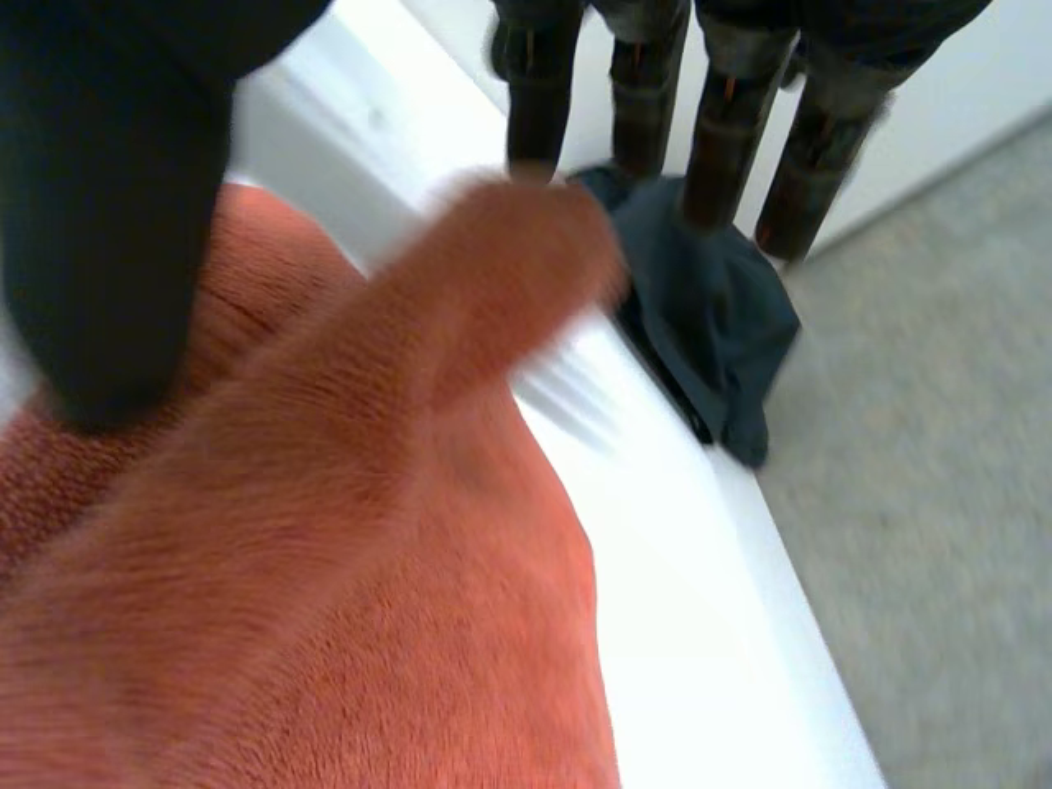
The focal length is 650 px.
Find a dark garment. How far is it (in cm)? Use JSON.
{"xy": [710, 319], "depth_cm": 58.8}
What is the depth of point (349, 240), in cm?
30.0
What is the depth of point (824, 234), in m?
0.824
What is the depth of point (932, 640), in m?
0.565
